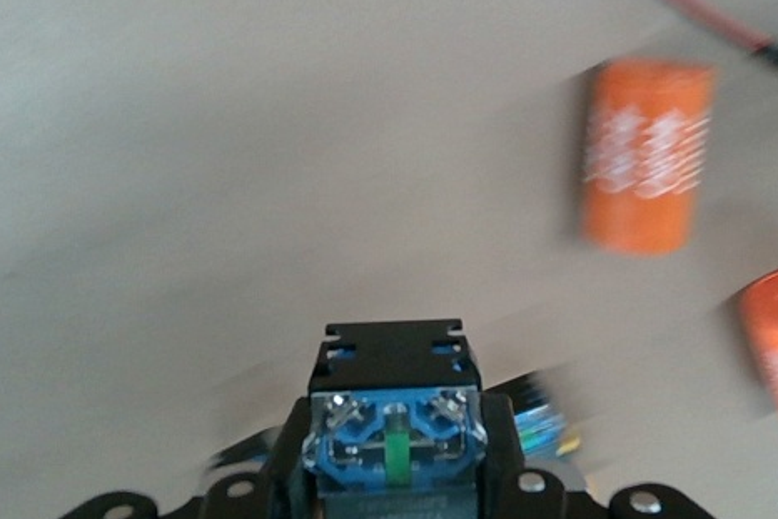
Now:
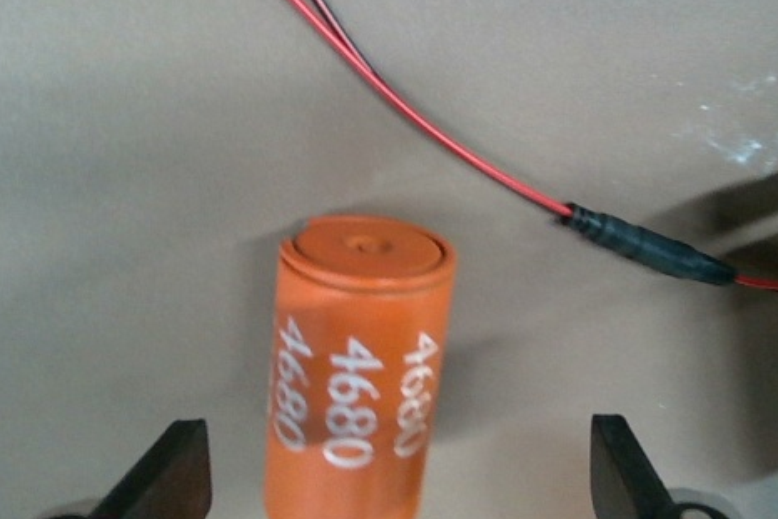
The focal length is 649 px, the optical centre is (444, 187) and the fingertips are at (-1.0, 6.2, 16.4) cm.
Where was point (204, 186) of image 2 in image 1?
[544, 45]
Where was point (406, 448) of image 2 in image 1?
[679, 188]
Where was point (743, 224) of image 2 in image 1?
out of view
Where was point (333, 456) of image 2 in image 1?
[638, 192]
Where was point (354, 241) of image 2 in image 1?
[645, 66]
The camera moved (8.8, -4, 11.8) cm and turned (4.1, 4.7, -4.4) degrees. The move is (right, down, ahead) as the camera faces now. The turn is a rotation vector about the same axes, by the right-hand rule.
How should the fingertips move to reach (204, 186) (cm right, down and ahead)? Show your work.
Match in image 1: (544, 45)
Lens distortion: small
Corrected for the turn = (544, 45) rotated by (-4.1, -4.7, 4.4) degrees = (498, 100)
Disparity in x = 498 - 204 = 294 px
Pixels from centre = 498 - 444 = 54 px
Depth = (focal length * move right - pixels from centre * move ahead) / disparity = (649 * 8.8 - 54 * 11.8) / 294 = (5711.2 - 637.2) / 294 = 5074 / 294 = 17.3 cm
Right of the camera = (x - centre x) * depth / focal length = (204 - 444) * 17.3 / 649 = -6.4 cm
Down from the camera = (y - centre y) * depth / focal length = (186 - 187) * 17.3 / 649 = 0.0 cm
Offset = (right, down, depth) - fingertips = (-6.4, 0.0, 17.3) - (-1.0, 6.2, 16.4) = (-5.4, -6.2, 0.9) cm
Would the fingertips close on that exact spot? no
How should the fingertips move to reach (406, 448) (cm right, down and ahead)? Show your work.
Match in image 1: (679, 188)
Lens distortion: small
Corrected for the turn = (679, 188) rotated by (-4.1, -4.7, 4.4) degrees = (619, 250)
Disparity in x = 619 - 406 = 213 px
Pixels from centre = 619 - 444 = 175 px
Depth = (focal length * move right - pixels from centre * move ahead) / disparity = (649 * 8.8 - 175 * 11.8) / 213 = (5711.2 - 2065) / 213 = 3646.2 / 213 = 17.1 cm
Right of the camera = (x - centre x) * depth / focal length = (406 - 444) * 17.1 / 649 = -1.0 cm
Down from the camera = (y - centre y) * depth / focal length = (448 - 187) * 17.1 / 649 = 6.9 cm
Offset = (right, down, depth) - fingertips = (-1.0, 6.9, 17.1) - (-1.0, 6.2, 16.4) = (0.0, 0.7, 0.7) cm
Would the fingertips close on that exact spot? maybe
